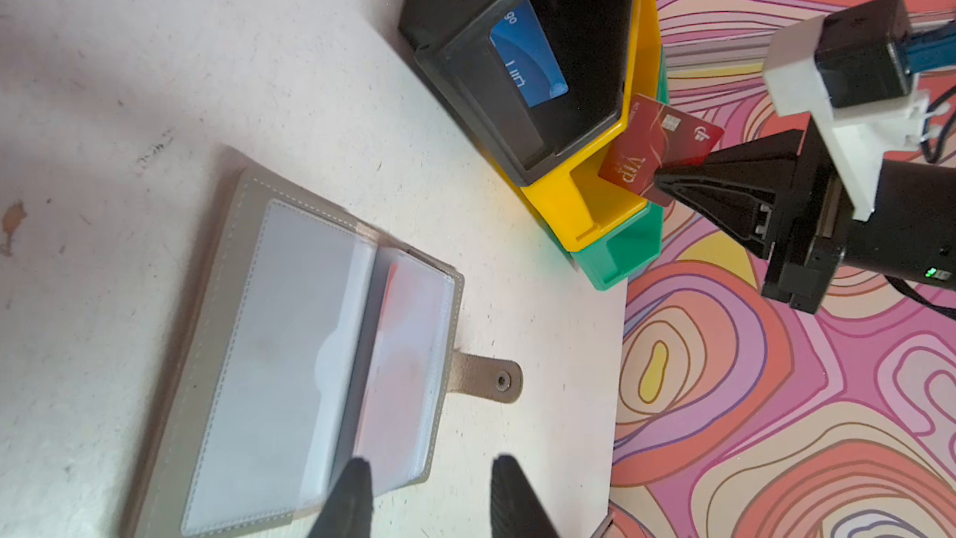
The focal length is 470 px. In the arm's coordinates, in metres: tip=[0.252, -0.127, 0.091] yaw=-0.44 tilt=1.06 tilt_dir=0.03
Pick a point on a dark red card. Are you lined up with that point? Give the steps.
Dark red card: at (654, 150)
Where the gripper would land, going straight down: (190, 397)
Error right in the image ≈ 0.288 m
Error up in the image ≈ 0.081 m
Image right, in the arm's axes = (cos(yaw), sin(yaw)) = (cos(-0.44), sin(-0.44)) = (0.905, -0.426)
Image up, in the arm's axes = (-sin(yaw), cos(yaw)) = (0.426, 0.905)
Move = error right * image right + error up * image up = 0.288 * (0.905, -0.426) + 0.081 * (0.426, 0.905) = (0.295, -0.049) m
Goal = tip + move = (0.252, -0.127) + (0.295, -0.049) = (0.547, -0.176) m
Length of the move = sqrt(0.295^2 + (-0.049)^2) = 0.299 m
Lined up (within 0.02 m)? 0.299 >= 0.02, so no
